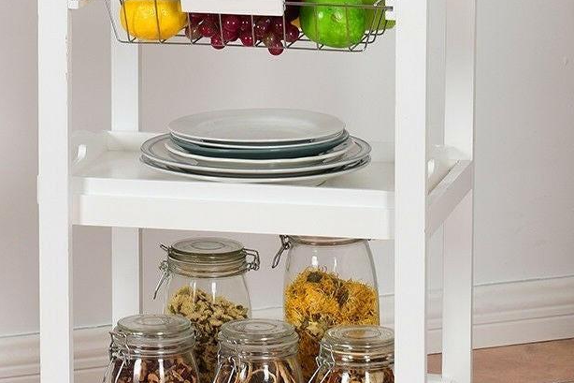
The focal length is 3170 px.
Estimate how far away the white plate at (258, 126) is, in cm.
419.3
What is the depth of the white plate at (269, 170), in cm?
402.3
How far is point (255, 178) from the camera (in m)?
4.000
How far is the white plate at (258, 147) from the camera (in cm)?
403.0
